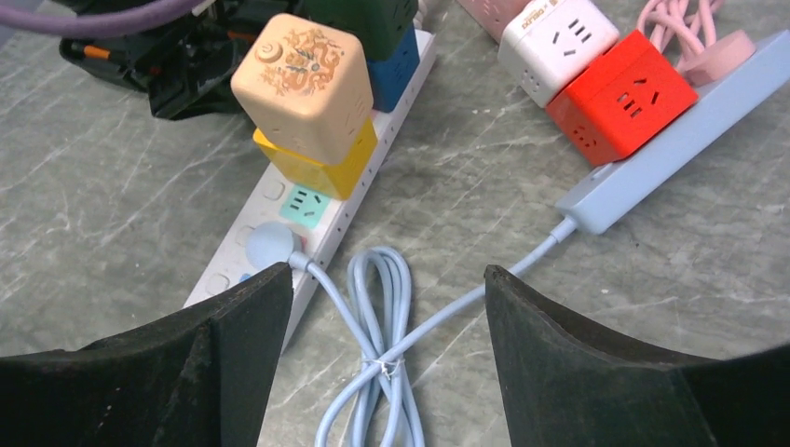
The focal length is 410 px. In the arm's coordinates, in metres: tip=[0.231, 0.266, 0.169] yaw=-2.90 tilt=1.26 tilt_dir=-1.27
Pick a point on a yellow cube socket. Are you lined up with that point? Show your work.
Yellow cube socket: at (330, 179)
Spot straight below the gripper: (432, 323)
Gap right in the picture ~ -0.061 m
Gap up in the picture ~ 0.090 m
Picture right, in the arm's axes = (cos(yaw), sin(yaw)) = (cos(-2.90), sin(-2.90)) = (-0.971, -0.239)
Picture up, in the arm's axes = (-sin(yaw), cos(yaw)) = (0.239, -0.971)
Move = gap right * picture right + gap up * picture up = -0.061 * (-0.971, -0.239) + 0.090 * (0.239, -0.971) = (0.081, -0.073) m
New position = tip + move = (0.231, 0.266) + (0.081, -0.073) = (0.312, 0.193) m
Distance to move = sqrt(0.081**2 + (-0.073)**2) = 0.109 m
Lined up (within 0.02 m)? 0.109 >= 0.02, so no
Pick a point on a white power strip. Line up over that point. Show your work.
White power strip: at (228, 269)
Spot straight below the gripper: (432, 323)
Gap right in the picture ~ -0.149 m
Gap up in the picture ~ 0.041 m
Picture right, in the arm's axes = (cos(yaw), sin(yaw)) = (cos(-2.90), sin(-2.90)) = (-0.971, -0.239)
Picture up, in the arm's axes = (-sin(yaw), cos(yaw)) = (0.239, -0.971)
Move = gap right * picture right + gap up * picture up = -0.149 * (-0.971, -0.239) + 0.041 * (0.239, -0.971) = (0.154, -0.004) m
New position = tip + move = (0.231, 0.266) + (0.154, -0.004) = (0.385, 0.262) m
Distance to move = sqrt(0.154**2 + (-0.004)**2) = 0.154 m
Lined up to begin with (within 0.02 m)? 0.154 >= 0.02, so no
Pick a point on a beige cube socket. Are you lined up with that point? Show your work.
Beige cube socket: at (300, 83)
Spot straight below the gripper: (432, 323)
Gap right in the picture ~ -0.049 m
Gap up in the picture ~ 0.105 m
Picture right, in the arm's axes = (cos(yaw), sin(yaw)) = (cos(-2.90), sin(-2.90)) = (-0.971, -0.239)
Picture up, in the arm's axes = (-sin(yaw), cos(yaw)) = (0.239, -0.971)
Move = gap right * picture right + gap up * picture up = -0.049 * (-0.971, -0.239) + 0.105 * (0.239, -0.971) = (0.073, -0.090) m
New position = tip + move = (0.231, 0.266) + (0.073, -0.090) = (0.304, 0.176) m
Distance to move = sqrt(0.073**2 + (-0.090)**2) = 0.116 m
Lined up (within 0.02 m)? 0.116 >= 0.02, so no
